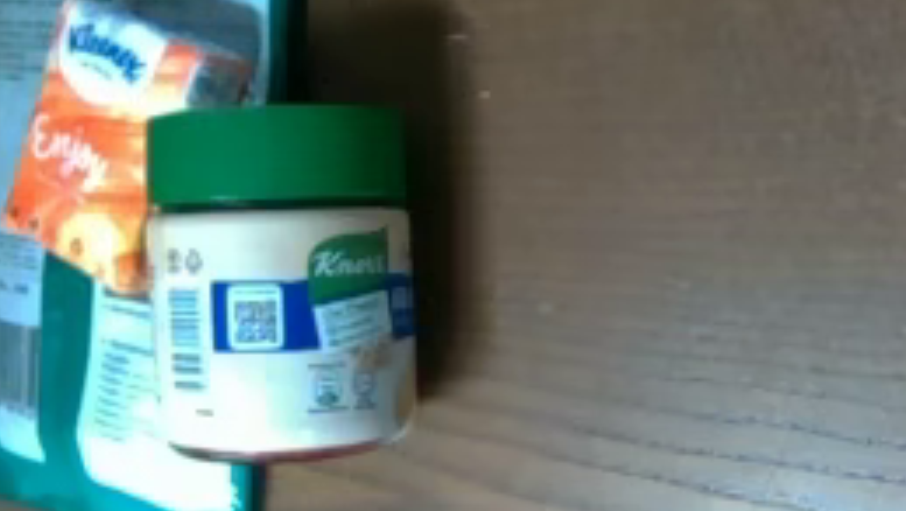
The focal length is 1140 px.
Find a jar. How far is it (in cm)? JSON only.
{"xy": [274, 180], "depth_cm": 26.4}
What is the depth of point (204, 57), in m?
0.31
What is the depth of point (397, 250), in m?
0.28
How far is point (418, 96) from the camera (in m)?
0.31
